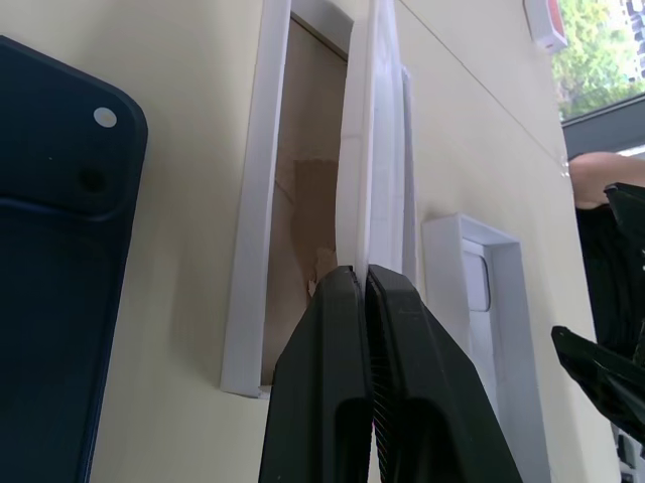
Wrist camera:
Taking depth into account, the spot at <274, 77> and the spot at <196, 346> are 107 mm apart.
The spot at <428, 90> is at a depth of 277 mm.
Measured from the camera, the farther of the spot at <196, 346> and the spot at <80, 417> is the spot at <196, 346>.
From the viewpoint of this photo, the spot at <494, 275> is 303 mm away.
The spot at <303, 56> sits 183 mm from the camera.
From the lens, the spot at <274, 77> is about 160 mm away.
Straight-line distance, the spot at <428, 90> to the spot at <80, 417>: 270 mm.
